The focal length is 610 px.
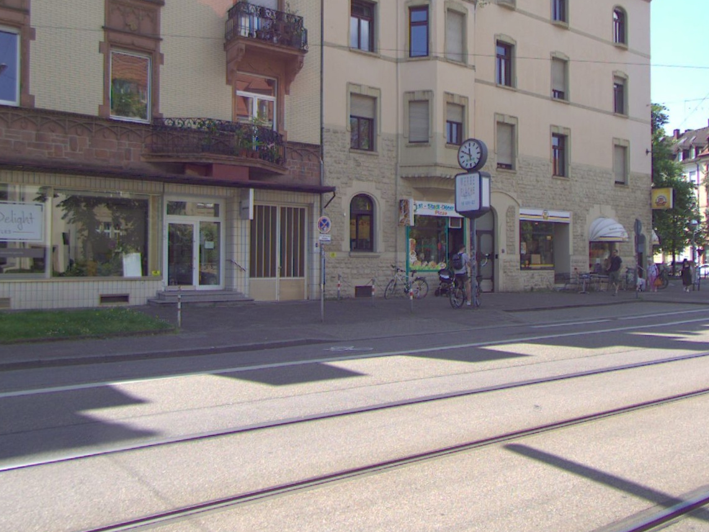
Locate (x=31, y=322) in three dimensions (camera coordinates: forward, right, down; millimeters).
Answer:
(11336, -6090, 1025)

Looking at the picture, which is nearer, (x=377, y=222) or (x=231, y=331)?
(x=231, y=331)

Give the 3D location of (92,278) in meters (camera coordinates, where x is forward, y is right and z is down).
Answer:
(16.49, -7.19, 0.32)

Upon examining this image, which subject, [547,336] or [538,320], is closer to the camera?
[547,336]

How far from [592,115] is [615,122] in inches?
76.1

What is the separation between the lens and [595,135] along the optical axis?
30574 mm

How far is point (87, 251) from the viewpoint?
1933 cm

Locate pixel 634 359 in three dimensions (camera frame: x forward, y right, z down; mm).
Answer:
(9357, 4182, 1342)

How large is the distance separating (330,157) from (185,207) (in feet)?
19.0

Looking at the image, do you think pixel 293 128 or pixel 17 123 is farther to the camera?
pixel 293 128

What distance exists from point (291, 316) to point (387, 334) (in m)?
2.89

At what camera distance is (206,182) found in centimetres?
1844

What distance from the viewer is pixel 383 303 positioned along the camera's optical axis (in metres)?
18.6

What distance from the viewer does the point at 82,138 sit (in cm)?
1626

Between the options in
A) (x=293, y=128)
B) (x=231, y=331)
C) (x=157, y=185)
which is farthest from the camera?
(x=293, y=128)

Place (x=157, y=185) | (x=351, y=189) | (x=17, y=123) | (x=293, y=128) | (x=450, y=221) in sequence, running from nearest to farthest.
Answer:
(x=17, y=123)
(x=157, y=185)
(x=293, y=128)
(x=351, y=189)
(x=450, y=221)

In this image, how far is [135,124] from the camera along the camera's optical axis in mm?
17036

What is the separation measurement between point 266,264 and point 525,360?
12093 mm

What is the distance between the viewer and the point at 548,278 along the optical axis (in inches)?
1115

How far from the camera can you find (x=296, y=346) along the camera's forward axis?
37.0 feet

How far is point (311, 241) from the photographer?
68.0ft

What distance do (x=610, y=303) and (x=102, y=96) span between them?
17.9 m

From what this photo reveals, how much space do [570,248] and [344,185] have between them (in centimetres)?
1336
